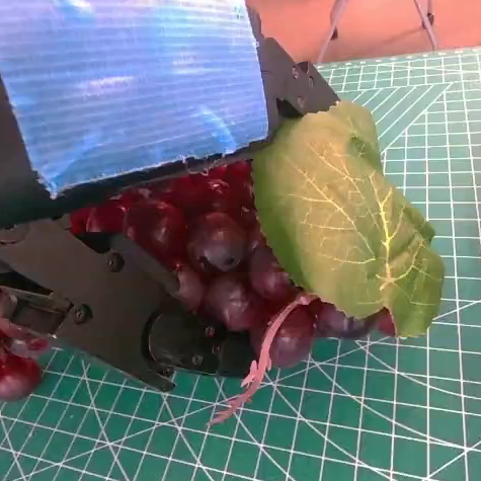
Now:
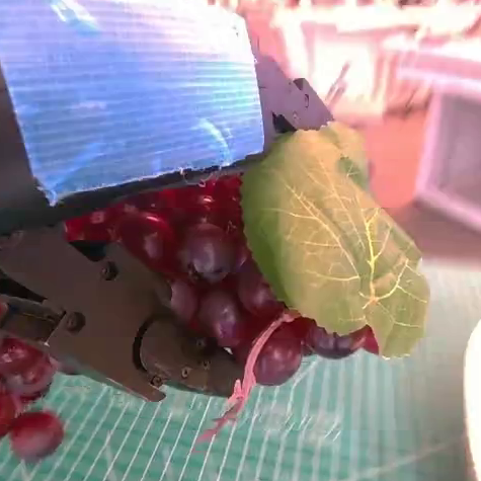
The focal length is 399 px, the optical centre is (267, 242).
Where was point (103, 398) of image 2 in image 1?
hidden
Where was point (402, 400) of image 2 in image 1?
[480, 228]
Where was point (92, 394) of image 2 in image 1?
hidden
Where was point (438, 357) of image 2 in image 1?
out of view
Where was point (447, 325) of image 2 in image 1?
out of view
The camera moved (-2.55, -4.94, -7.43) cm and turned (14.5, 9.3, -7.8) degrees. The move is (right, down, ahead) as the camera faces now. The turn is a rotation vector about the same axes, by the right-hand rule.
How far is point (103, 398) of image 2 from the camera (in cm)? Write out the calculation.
In image 1: hidden, so can't triangulate
Estimated depth ~ 23.5 cm
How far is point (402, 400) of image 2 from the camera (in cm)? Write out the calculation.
In image 1: (480, 228)
Lens distortion: small
Without the rotation = (480, 228) rotated by (-14.5, -9.3, 7.8) degrees = (401, 352)
Parallax in y = 352 - 400 = -48 px
Pixels from centre = 352 - 242 = 110 px
Depth = (focal length * move down - pixels from centre * move ahead) / parallax = (399 * (-4.94) - 110 * (-7.43)) / (-48) = (-1971.06 - (-817.3)) / (-48) = -1153.76 / (-48) = 24.0 cm
